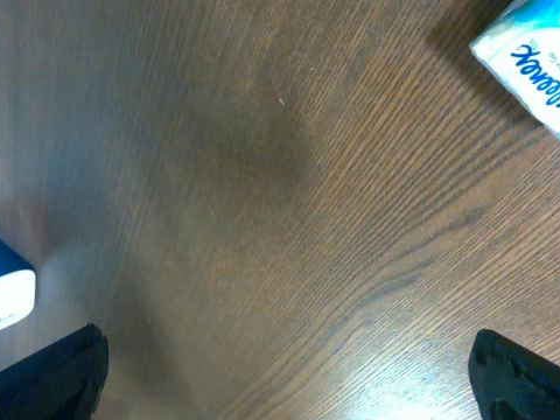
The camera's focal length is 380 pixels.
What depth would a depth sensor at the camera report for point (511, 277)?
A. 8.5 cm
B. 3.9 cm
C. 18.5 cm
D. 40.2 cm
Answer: C
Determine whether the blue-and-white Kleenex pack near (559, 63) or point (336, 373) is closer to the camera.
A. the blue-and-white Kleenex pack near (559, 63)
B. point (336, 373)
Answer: A
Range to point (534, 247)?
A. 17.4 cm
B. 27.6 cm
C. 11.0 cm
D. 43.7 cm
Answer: A
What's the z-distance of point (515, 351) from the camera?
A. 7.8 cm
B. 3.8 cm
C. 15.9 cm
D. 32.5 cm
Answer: A
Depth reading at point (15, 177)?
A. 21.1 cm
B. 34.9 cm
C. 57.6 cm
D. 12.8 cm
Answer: B
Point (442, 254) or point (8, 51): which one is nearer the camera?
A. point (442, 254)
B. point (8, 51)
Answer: A
